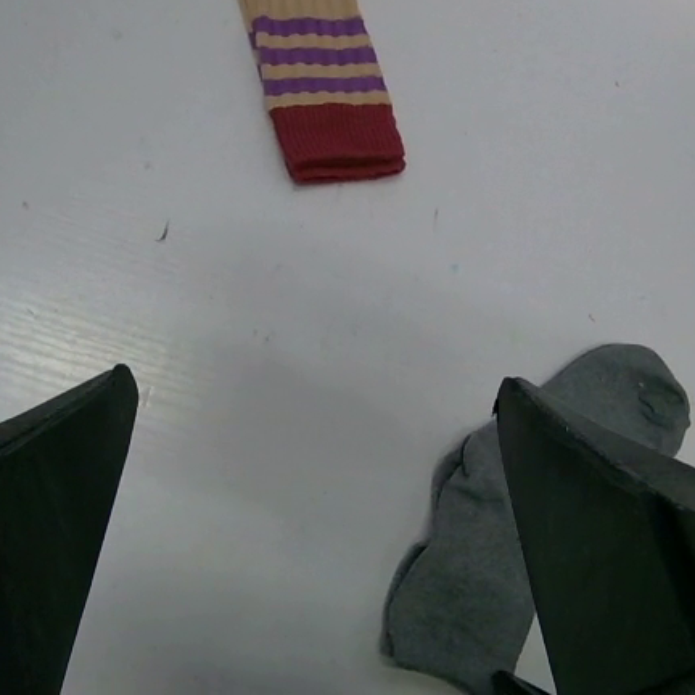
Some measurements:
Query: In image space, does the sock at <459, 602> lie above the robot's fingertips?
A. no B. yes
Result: A
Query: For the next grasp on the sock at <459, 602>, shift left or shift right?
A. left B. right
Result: B
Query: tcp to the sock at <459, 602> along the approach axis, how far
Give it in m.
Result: 0.014m
